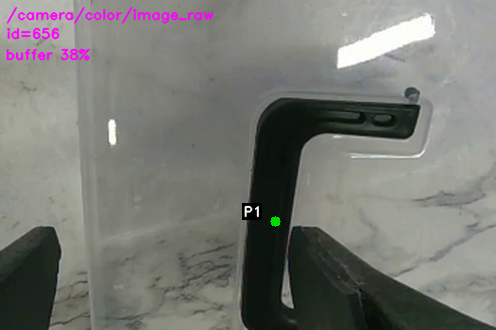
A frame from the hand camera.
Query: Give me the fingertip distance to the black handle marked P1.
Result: About 0.042 m.
